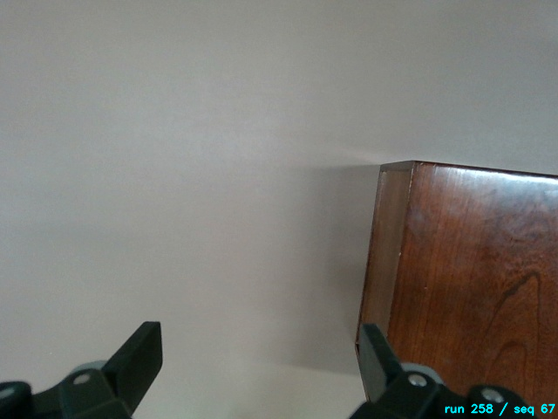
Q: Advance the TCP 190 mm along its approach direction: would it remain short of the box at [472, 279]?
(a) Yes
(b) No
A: a
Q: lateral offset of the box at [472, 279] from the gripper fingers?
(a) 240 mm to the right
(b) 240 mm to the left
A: a
